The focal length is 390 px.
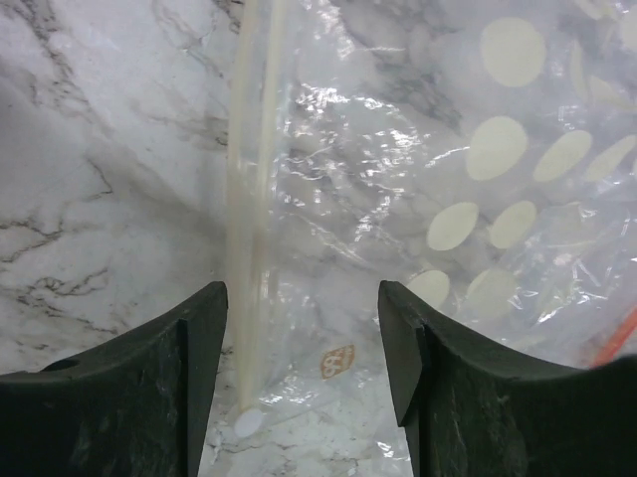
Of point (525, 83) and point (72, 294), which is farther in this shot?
point (525, 83)

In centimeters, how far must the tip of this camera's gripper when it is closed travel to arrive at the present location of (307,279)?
6.7

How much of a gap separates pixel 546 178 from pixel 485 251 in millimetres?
71

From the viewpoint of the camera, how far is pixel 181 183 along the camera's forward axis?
179 mm

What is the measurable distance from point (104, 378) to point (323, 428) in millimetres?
209

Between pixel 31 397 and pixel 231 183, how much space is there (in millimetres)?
148

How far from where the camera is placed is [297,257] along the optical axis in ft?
0.692

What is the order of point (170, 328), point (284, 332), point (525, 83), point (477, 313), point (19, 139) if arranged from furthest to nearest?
point (477, 313) → point (525, 83) → point (284, 332) → point (19, 139) → point (170, 328)

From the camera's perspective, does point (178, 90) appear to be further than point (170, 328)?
Yes

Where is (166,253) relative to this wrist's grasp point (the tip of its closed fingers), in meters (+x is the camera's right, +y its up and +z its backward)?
(-0.065, 0.012, -0.034)

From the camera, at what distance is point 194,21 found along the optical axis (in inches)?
6.53

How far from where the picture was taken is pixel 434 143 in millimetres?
230

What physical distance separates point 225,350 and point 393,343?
0.113 meters

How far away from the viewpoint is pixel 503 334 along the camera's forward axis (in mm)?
295

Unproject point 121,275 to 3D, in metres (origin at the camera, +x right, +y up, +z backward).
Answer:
(-0.091, -0.016, -0.178)

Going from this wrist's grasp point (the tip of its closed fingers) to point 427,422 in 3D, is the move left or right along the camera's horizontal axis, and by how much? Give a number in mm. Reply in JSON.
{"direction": "right", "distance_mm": 32}

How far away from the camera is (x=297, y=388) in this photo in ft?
0.756

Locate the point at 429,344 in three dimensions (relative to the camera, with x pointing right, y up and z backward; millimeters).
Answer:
(25, -24, -91)

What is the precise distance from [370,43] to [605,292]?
30.0cm

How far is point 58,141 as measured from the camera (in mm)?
156

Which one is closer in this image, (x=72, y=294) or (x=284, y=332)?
(x=72, y=294)

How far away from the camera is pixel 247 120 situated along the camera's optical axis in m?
0.184

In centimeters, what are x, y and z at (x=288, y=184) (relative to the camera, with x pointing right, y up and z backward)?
(-1.6, 2.9, -20.0)

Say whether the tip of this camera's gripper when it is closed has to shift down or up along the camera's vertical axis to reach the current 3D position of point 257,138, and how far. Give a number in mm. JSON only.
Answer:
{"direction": "up", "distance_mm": 67}

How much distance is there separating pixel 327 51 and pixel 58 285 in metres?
0.165

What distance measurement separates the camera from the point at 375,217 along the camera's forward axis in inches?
8.85

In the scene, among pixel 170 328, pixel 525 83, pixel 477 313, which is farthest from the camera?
pixel 477 313
